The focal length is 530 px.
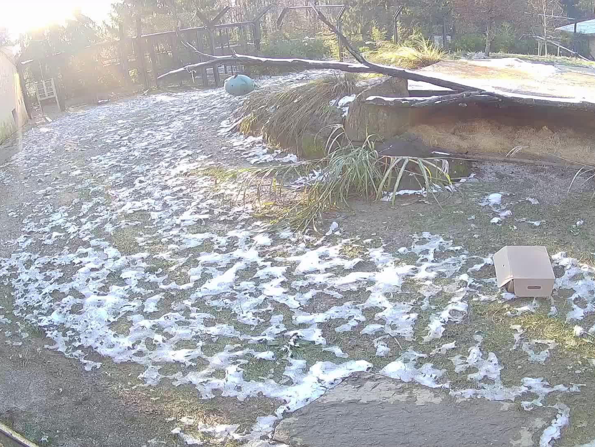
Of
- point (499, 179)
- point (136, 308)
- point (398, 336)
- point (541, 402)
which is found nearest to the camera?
point (541, 402)

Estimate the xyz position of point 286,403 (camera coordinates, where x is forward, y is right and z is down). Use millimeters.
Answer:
(2695, -56, 912)

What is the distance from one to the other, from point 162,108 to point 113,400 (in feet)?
24.6

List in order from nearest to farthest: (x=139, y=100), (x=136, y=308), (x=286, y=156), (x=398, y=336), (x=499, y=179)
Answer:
(x=398, y=336)
(x=136, y=308)
(x=499, y=179)
(x=286, y=156)
(x=139, y=100)

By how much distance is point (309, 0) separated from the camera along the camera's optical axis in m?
16.4

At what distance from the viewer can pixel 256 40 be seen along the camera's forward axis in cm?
1271

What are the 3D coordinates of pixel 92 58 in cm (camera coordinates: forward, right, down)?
(1224, -464, -372)

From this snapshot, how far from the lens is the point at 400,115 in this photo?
17.6 ft

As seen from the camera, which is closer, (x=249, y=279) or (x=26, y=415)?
(x=26, y=415)

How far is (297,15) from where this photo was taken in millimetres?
16737

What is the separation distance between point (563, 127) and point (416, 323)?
8.58 feet

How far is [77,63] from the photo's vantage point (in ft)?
39.9

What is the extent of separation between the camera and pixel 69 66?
474 inches

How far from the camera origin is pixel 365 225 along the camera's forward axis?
4322mm

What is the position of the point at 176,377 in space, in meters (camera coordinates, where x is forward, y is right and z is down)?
(2.98, -0.67, 0.86)

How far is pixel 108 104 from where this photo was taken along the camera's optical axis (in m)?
11.1

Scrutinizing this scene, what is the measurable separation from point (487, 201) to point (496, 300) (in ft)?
4.44

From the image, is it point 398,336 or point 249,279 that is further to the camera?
point 249,279

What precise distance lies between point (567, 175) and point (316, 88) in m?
3.12

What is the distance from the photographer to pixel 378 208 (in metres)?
4.56

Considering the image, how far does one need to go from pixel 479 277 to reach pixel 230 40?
37.8ft

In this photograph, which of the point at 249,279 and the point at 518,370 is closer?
the point at 518,370

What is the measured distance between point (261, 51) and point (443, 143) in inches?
340
